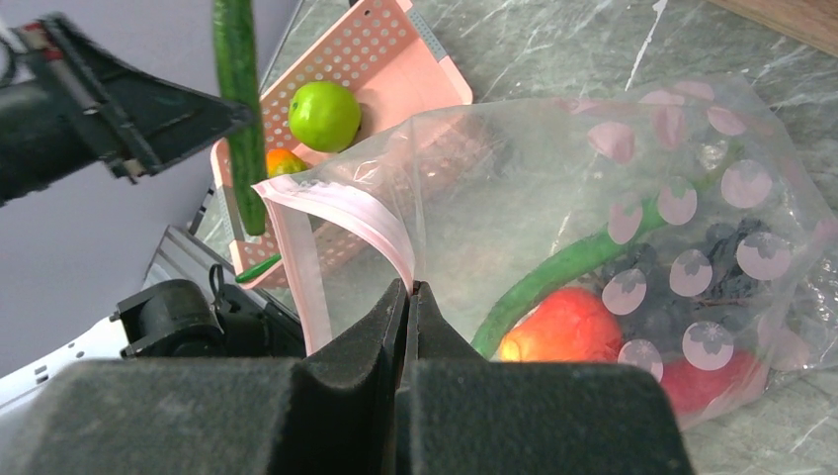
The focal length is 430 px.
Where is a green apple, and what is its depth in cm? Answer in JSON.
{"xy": [324, 111], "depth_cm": 46.5}
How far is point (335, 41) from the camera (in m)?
0.471
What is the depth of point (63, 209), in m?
0.566
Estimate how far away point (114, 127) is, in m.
0.259
